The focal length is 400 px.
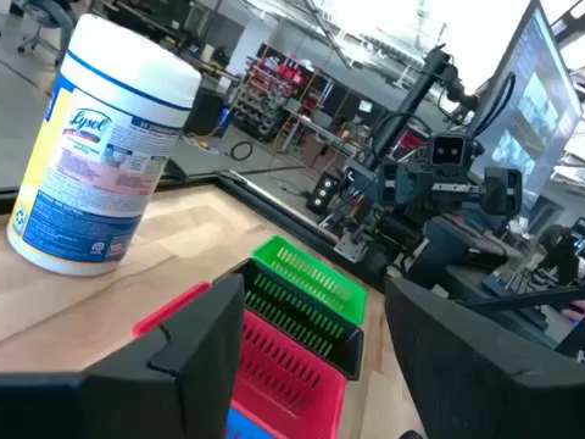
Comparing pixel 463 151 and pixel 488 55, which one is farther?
pixel 488 55

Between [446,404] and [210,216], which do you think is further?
[210,216]

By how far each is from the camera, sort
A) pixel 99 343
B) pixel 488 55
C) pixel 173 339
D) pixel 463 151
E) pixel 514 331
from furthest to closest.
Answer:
pixel 488 55 → pixel 514 331 → pixel 463 151 → pixel 99 343 → pixel 173 339

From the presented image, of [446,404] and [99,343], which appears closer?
[446,404]

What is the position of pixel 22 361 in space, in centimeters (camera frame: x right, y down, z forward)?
(-16.7, 8.8, 23.6)

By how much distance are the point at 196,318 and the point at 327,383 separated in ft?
0.873

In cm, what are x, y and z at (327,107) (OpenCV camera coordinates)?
(39.1, -127.5, 453.9)

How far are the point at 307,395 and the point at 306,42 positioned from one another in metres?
4.841

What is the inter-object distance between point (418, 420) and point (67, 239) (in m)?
0.370

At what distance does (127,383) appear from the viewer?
4.2cm

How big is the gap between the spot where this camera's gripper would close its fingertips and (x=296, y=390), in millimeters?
244

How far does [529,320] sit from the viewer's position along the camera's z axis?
0.742 metres

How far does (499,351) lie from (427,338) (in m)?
0.018

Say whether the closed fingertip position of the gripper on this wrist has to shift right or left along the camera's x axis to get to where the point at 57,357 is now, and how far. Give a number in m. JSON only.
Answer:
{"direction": "left", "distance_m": 0.159}

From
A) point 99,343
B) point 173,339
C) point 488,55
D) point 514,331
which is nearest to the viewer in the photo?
point 173,339

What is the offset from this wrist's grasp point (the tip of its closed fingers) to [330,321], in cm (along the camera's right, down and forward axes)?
(3.3, 8.6, 30.2)

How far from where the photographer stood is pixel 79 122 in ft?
0.912

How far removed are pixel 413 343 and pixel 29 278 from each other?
30.5 centimetres

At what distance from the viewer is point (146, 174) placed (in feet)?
1.035

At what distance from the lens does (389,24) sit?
4556mm

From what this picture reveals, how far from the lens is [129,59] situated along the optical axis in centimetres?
27.1

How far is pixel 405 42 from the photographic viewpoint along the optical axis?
454.9cm

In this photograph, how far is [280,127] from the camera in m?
4.469

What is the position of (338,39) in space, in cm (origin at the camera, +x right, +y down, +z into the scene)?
(53.2, -211.7, 466.8)

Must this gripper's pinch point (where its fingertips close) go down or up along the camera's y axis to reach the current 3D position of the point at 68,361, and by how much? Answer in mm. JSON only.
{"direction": "down", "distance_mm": 73}

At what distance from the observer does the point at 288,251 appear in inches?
18.97

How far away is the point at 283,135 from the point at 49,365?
434.5cm
